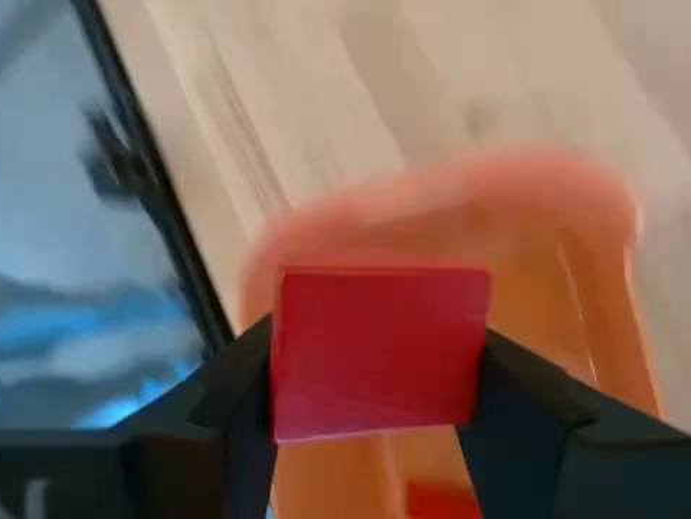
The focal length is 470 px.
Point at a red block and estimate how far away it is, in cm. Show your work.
Pixel: (379, 326)
Endpoints: (271, 354), (482, 344)
Span in pixels = √((482 − 271)² + (354 − 344)²) = 211 px
Actual span ≈ 3.9 cm
Distance = focal length × actual span / span in pixels = 470 × 3.9 / 211 = 8.7 cm
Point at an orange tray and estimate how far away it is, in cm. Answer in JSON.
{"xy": [520, 211], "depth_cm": 28.6}
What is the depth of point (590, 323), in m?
0.262
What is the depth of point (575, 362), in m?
0.264
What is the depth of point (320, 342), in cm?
8.2
